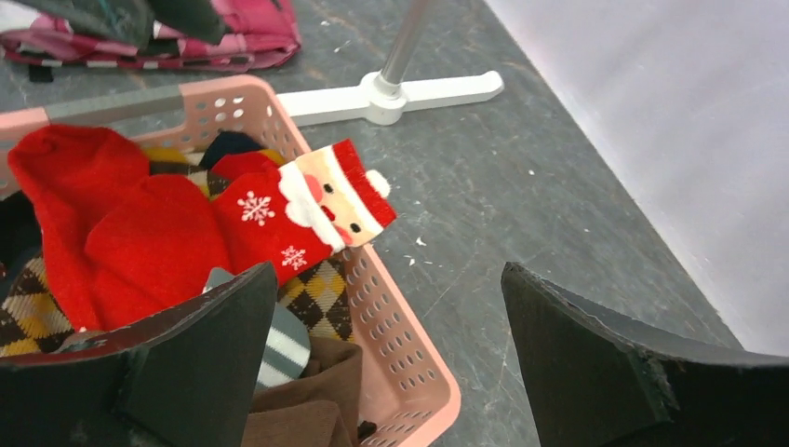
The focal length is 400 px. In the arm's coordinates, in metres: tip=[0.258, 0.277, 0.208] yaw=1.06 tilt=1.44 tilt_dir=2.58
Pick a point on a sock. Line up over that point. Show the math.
Sock: at (77, 167)
Going straight down, the gripper lands at: (318, 348)
Gap right in the image ≈ -0.166 m
Gap up in the image ≈ 0.102 m
Image right, in the arm's axes = (cos(yaw), sin(yaw)) = (cos(1.06), sin(1.06)) = (0.489, 0.872)
Image up, in the arm's axes = (-sin(yaw), cos(yaw)) = (-0.872, 0.489)
Move = gap right × image right + gap up × image up = -0.166 × (0.489, 0.872) + 0.102 × (-0.872, 0.489) = (-0.170, -0.095) m
Target = tip + move = (0.258, 0.277) + (-0.170, -0.095) = (0.088, 0.182) m
Length of the move = √((-0.170)² + (-0.095)²) = 0.195 m
Lined up already (within 0.02 m)? 0.195 ≥ 0.02, so no
